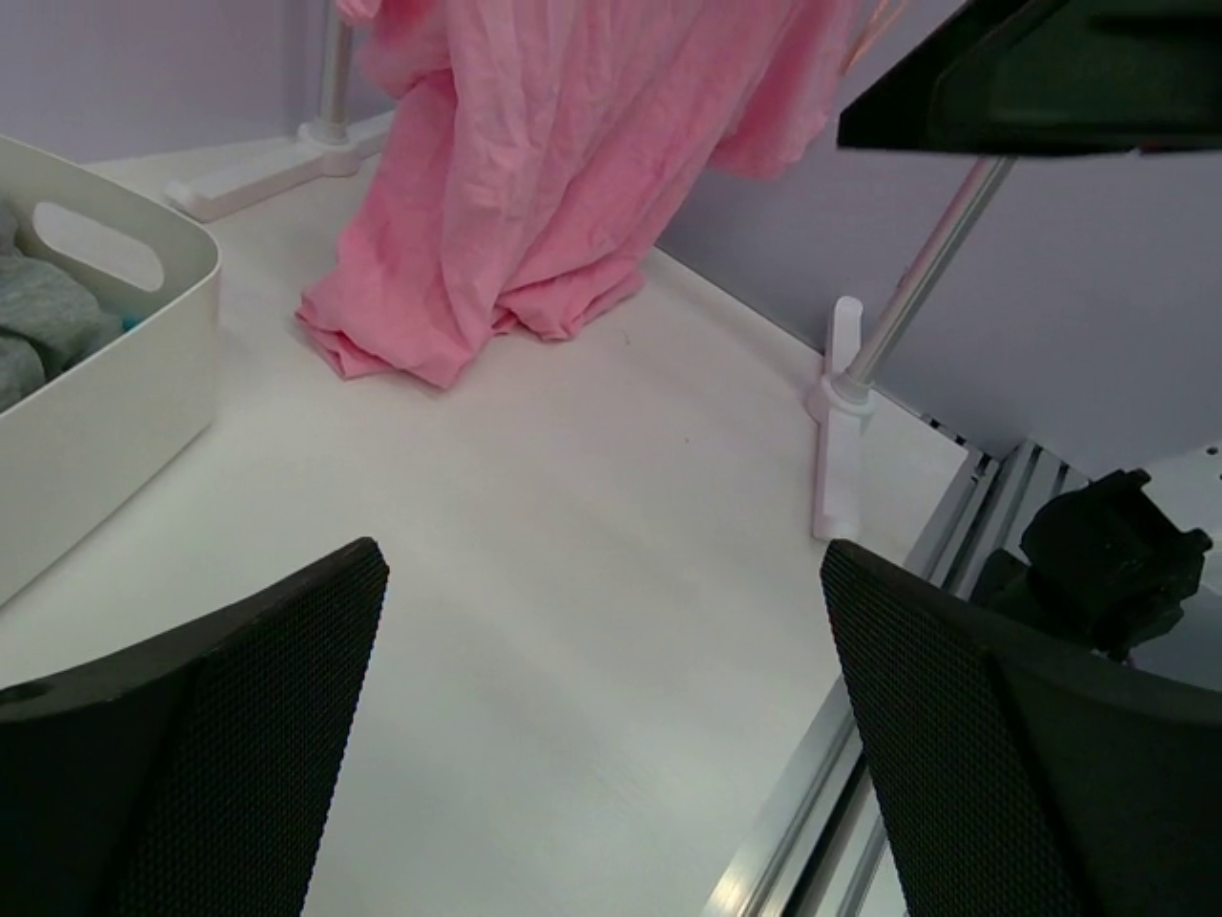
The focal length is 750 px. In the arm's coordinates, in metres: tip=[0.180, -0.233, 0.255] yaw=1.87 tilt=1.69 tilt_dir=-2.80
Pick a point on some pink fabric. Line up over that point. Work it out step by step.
Pink fabric: at (558, 128)
Where the gripper would land: below the image
Offset right in the image ≈ -0.022 m
Offset up in the image ≈ 0.432 m
Image right, in the arm's axes = (cos(yaw), sin(yaw)) = (cos(1.87), sin(1.87)) = (-0.295, 0.956)
Image up, in the arm's axes = (-sin(yaw), cos(yaw)) = (-0.956, -0.295)
Move = offset right × image right + offset up × image up = -0.022 × (-0.295, 0.956) + 0.432 × (-0.956, -0.295) = (-0.407, -0.148) m
New position = tip + move = (0.180, -0.233) + (-0.407, -0.148) = (-0.227, -0.381) m
Length of the move = √((-0.407)² + (-0.148)²) = 0.433 m
Lined up before moving (within 0.02 m)? 0.433 ≥ 0.02, so no
